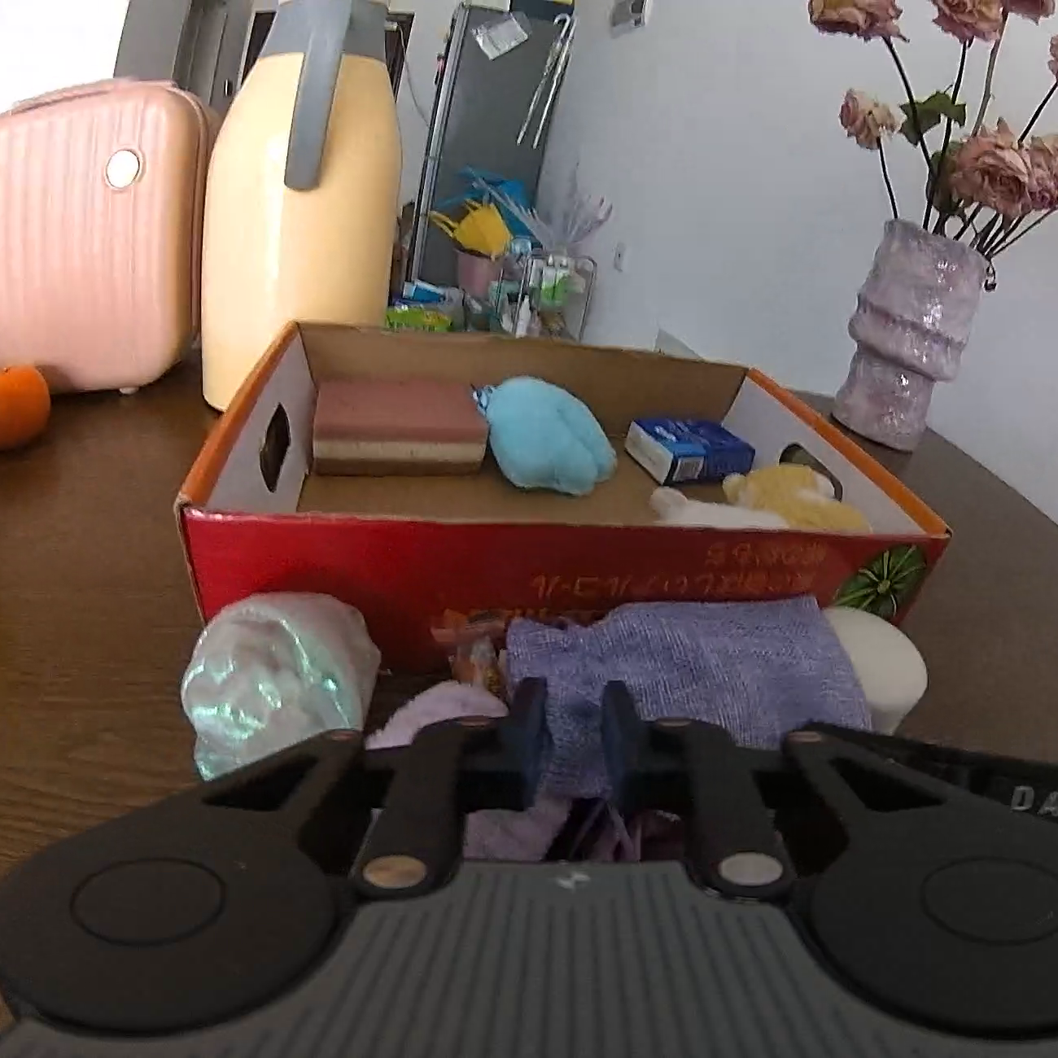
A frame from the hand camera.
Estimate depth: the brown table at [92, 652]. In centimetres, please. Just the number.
18.5
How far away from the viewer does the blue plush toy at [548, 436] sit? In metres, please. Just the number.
0.341
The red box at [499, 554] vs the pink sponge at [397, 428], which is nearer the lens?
red box
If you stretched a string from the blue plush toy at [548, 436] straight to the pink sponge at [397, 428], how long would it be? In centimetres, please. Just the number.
8.5
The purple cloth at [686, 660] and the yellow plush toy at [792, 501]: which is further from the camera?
yellow plush toy
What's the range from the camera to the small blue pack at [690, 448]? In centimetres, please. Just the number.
38.6
